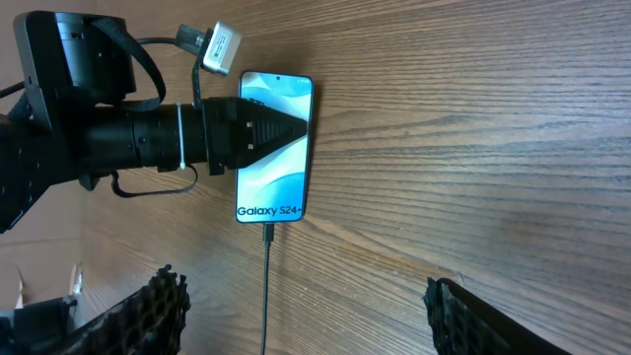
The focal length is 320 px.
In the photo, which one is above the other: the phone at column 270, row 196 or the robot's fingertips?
The phone at column 270, row 196.
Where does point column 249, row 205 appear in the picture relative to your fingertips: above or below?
Above.
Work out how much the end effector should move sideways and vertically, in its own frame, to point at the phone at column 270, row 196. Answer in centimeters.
Left 4.7 cm; down 9.1 cm.
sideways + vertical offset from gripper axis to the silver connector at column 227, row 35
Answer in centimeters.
Left 7.5 cm; up 6.7 cm.
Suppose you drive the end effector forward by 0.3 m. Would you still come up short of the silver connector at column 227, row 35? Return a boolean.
False
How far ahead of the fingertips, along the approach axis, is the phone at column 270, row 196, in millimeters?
About 230 mm.
